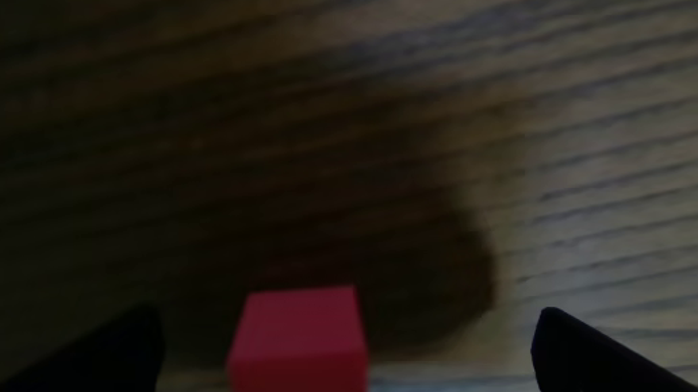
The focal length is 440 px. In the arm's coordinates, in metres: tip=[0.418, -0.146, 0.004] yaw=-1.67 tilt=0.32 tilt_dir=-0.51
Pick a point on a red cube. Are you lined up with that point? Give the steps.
Red cube: pixel (298, 350)
Where the gripper would land: (343, 334)
Gap right in the picture ~ -0.010 m
Gap up in the picture ~ 0.006 m, after correcting for the viewing angle (in raw pixels, the point is below the landing spot)
Picture right, in the arm's axes = (cos(yaw), sin(yaw)) = (cos(-1.67), sin(-1.67)) = (-0.099, -0.995)
Picture up, in the arm's axes = (-sin(yaw), cos(yaw)) = (0.995, -0.099)
Move = gap right * picture right + gap up * picture up = -0.010 * (-0.099, -0.995) + 0.006 * (0.995, -0.099) = (0.007, 0.009) m
Goal = tip + move = (0.418, -0.146) + (0.007, 0.009) = (0.425, -0.137) m
Distance to move = sqrt(0.007**2 + 0.009**2) = 0.011 m
Lined up (within 0.02 m)? 0.011 < 0.02, so yes
